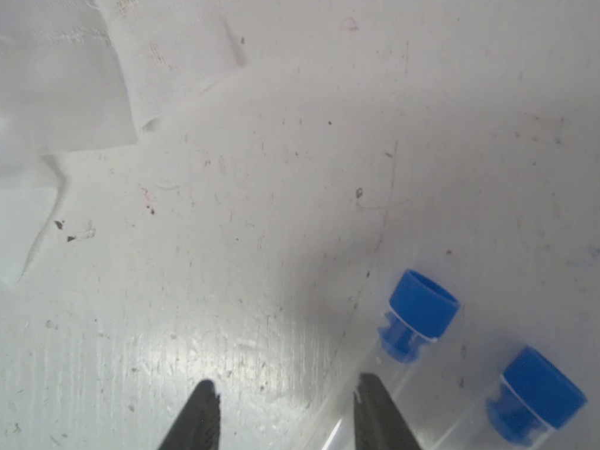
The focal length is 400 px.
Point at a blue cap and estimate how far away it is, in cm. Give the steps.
Pixel: (424, 304)
Edge pixels: (408, 326), (436, 284)
Size in the image = √((436 - 408)² + (326 - 284)²) = 50 px
Actual size ≈ 1.3 cm
Distance from the camera = focal length · actual size / size in the image = 400 · 1.3 / 50 = 10.4 cm
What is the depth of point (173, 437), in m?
0.07
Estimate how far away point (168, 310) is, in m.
0.13
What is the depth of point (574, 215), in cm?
10.3
